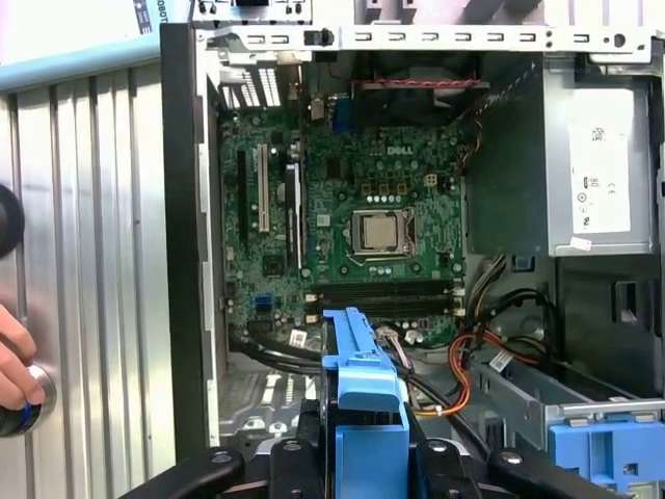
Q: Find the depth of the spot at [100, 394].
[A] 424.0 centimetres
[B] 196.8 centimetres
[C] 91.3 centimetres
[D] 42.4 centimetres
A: D
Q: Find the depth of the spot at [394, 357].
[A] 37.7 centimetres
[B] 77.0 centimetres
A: A
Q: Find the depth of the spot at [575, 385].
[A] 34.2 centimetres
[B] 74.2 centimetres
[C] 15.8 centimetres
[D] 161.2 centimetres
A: A
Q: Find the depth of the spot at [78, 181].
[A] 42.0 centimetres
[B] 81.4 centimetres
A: A
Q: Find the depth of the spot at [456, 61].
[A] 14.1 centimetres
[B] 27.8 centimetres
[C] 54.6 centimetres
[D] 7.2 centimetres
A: B
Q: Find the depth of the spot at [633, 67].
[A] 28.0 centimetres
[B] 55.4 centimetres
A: A
